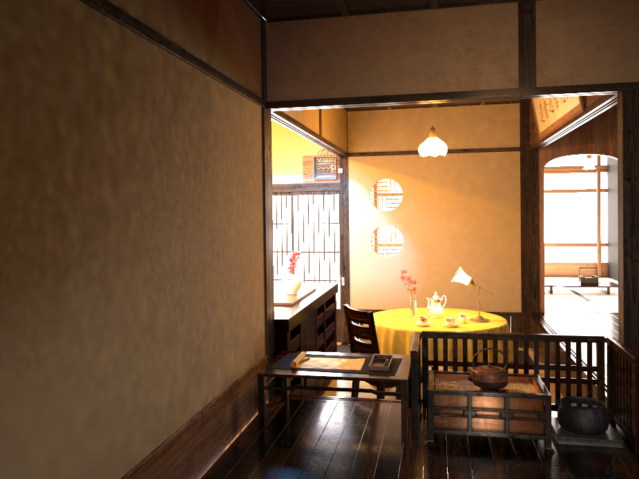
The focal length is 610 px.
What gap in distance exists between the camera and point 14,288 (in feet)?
5.54

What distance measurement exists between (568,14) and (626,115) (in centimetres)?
72

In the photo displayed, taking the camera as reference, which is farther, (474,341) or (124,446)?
(474,341)

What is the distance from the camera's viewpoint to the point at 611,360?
3.76 meters

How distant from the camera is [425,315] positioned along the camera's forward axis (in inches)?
239

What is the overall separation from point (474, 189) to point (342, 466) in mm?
5258

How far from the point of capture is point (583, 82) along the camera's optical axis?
380 centimetres

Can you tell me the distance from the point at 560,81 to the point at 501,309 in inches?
173

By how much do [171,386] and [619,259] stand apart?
2.84 metres

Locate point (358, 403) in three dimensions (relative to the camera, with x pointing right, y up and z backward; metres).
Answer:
(0.26, -1.10, -4.14)

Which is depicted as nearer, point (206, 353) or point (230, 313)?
point (206, 353)

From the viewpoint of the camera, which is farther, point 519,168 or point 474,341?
point 519,168

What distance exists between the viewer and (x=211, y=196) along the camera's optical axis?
10.4 feet

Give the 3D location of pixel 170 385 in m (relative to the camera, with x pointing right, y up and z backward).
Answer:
(-0.65, -0.64, -2.69)

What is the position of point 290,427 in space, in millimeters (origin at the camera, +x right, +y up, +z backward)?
(-174, -1124, -3688)

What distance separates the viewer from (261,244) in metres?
4.09

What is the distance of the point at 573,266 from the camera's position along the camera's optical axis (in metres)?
11.5

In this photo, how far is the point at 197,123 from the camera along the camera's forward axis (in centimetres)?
299

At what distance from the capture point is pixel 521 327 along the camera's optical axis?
25.2 ft

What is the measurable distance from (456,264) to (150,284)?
583 centimetres

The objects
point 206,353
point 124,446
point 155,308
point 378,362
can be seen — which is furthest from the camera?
point 378,362

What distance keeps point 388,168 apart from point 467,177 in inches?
39.1

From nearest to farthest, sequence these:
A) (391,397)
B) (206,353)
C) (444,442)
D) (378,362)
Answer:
(206,353) < (444,442) < (378,362) < (391,397)
